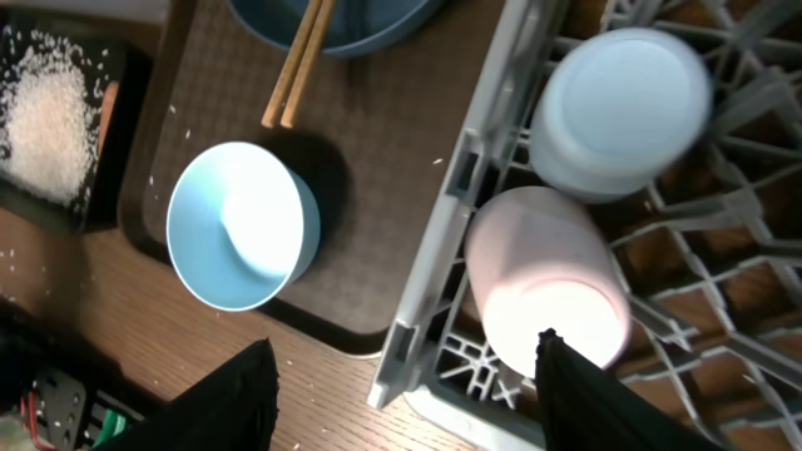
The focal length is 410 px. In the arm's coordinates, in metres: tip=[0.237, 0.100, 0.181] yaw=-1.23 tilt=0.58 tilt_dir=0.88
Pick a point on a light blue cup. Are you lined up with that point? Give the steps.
Light blue cup: at (620, 105)
Going straight down, the gripper lands at: (486, 292)
Error right in the picture ≈ 0.063 m
Error up in the picture ≈ 0.083 m
Picture right, in the arm's axes = (cos(yaw), sin(yaw)) = (cos(-1.23), sin(-1.23)) = (0.334, -0.942)
Picture up, in the arm's axes = (-sin(yaw), cos(yaw)) = (0.942, 0.334)
Move = error right · picture right + error up · picture up = 0.063 · (0.334, -0.942) + 0.083 · (0.942, 0.334) = (0.099, -0.032) m
Target = tip + move = (0.237, 0.100) + (0.099, -0.032) = (0.336, 0.068) m
Length of the move = √(0.099² + (-0.032)²) = 0.104 m
Lined up (within 0.02 m)? 0.104 ≥ 0.02, so no
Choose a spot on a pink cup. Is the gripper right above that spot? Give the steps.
Pink cup: at (545, 268)
Going straight down, the gripper lands at: (486, 292)
Error right in the picture ≈ 0.036 m
Error up in the picture ≈ 0.021 m
Picture right, in the arm's axes = (cos(yaw), sin(yaw)) = (cos(-1.23), sin(-1.23)) = (0.334, -0.942)
Picture up, in the arm's axes = (-sin(yaw), cos(yaw)) = (0.942, 0.334)
Move = error right · picture right + error up · picture up = 0.036 · (0.334, -0.942) + 0.021 · (0.942, 0.334) = (0.032, -0.027) m
Target = tip + move = (0.237, 0.100) + (0.032, -0.027) = (0.269, 0.073) m
Length of the move = √(0.032² + (-0.027)²) = 0.042 m
Lined up (within 0.02 m)? 0.042 ≥ 0.02, so no
